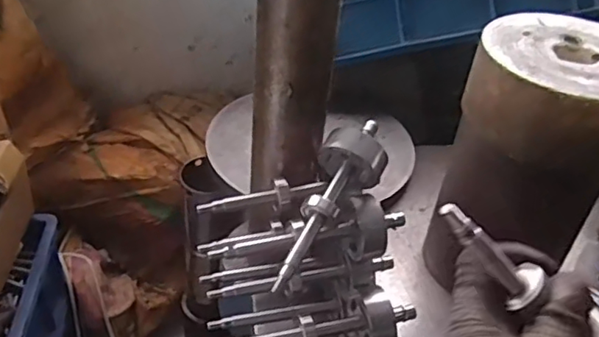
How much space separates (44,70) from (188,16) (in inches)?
10.73

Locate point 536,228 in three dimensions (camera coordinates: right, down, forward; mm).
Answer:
(204, 51, 514)

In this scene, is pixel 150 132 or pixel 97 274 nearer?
pixel 97 274

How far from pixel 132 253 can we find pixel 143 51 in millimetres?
385

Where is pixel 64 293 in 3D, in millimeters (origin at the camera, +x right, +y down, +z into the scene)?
(-377, 201, 910)

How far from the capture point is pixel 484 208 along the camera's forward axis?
1.723 ft

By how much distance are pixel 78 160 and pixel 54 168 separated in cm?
4.5

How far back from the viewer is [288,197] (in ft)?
1.612

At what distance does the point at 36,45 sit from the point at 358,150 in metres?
0.719

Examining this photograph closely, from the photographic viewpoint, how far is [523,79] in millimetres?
446

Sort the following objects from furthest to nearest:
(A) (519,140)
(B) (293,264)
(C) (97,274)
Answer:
(C) (97,274)
(A) (519,140)
(B) (293,264)

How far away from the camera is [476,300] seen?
327 millimetres

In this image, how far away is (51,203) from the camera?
976 mm

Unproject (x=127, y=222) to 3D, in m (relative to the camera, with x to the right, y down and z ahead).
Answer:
(-0.290, 0.091, 0.958)

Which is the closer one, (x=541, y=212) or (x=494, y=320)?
(x=494, y=320)

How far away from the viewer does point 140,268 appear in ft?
3.374

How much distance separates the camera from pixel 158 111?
3.597 ft

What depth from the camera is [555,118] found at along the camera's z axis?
0.444 metres

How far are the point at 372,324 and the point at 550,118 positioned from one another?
205mm

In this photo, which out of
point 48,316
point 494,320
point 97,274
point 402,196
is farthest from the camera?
point 97,274

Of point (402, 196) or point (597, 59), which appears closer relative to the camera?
point (597, 59)

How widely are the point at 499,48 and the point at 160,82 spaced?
0.788 meters

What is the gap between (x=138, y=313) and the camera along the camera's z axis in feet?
3.296
